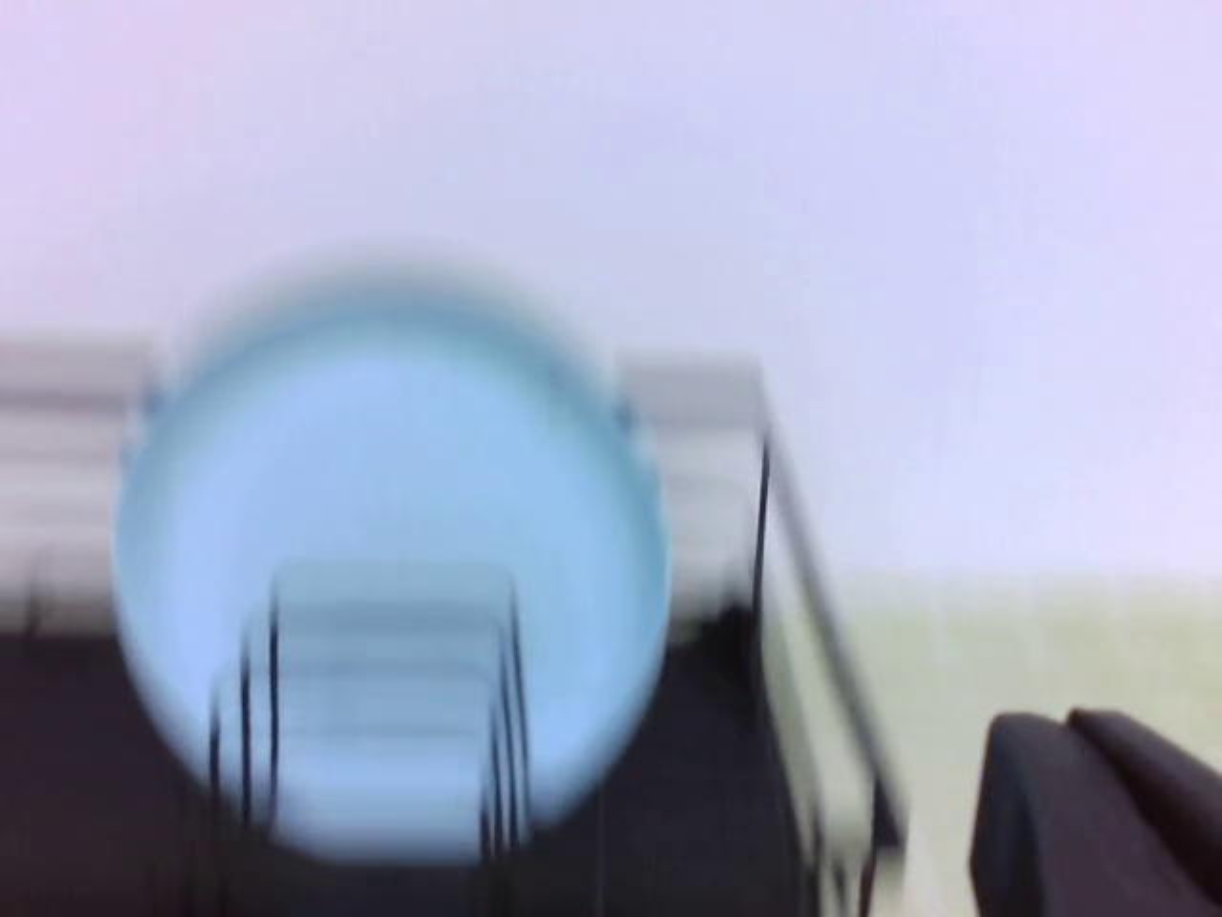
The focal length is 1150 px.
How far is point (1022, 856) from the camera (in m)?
0.10
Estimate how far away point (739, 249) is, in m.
0.50
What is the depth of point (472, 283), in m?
0.51
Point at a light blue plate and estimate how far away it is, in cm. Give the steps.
Pixel: (388, 467)
Edges: (388, 283), (396, 858)
Span in pixels = sqrt((396 - 388)^2 + (858 - 283)^2) = 575 px
Real span ≈ 21.1 cm
Distance = focal length * real span / span in pixels = 1150 * 21.1 / 575 = 42.2 cm
